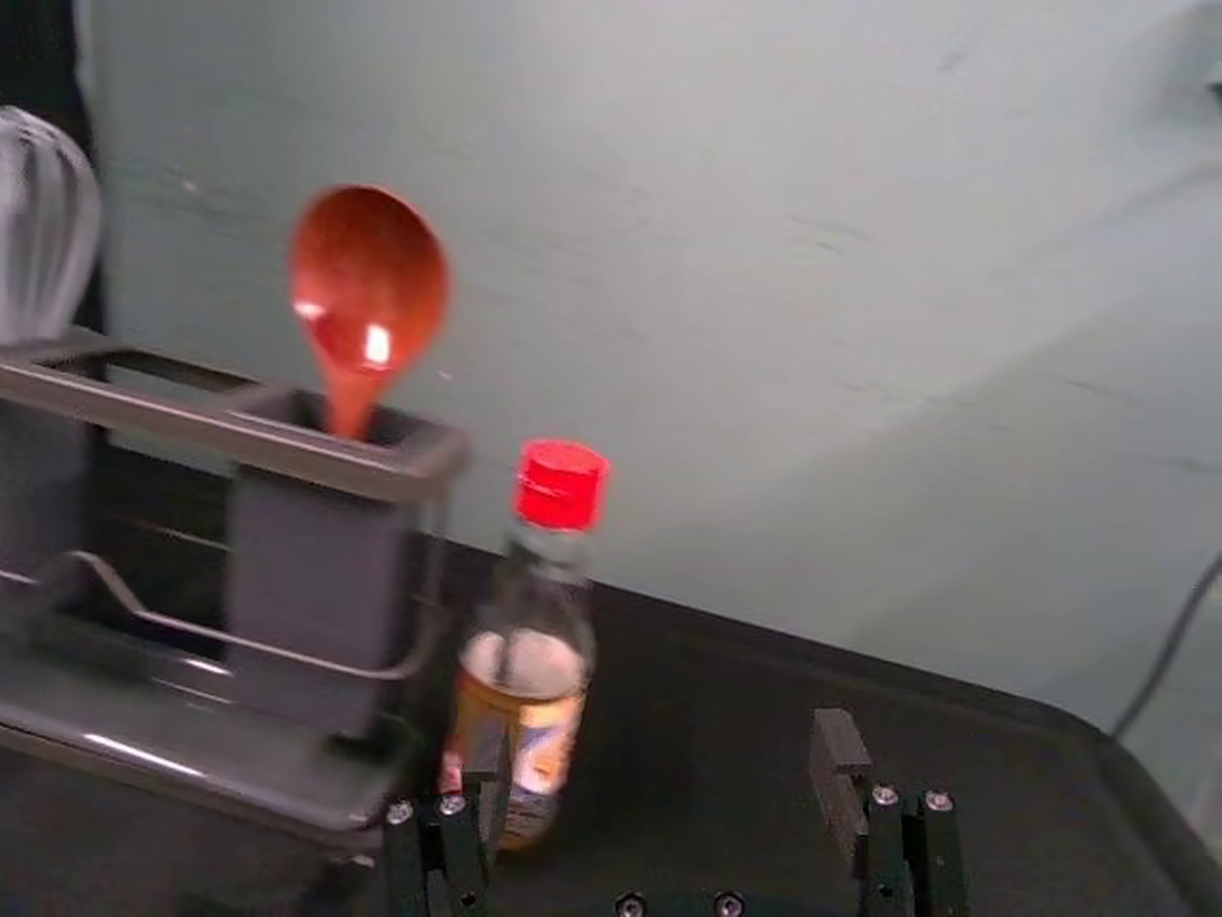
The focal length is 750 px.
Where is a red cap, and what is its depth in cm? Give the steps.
Pixel: (562, 472)
Opposite edges: (518, 478), (599, 491)
Apparent span = sqrt((599 - 518)^2 + (491 - 478)^2) = 82 px
Physical span: about 2.8 cm
Depth = focal length * physical span / apparent span = 750 * 2.8 / 82 = 25.6 cm
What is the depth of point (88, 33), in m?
0.787
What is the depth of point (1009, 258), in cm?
70.8
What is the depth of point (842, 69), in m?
0.683
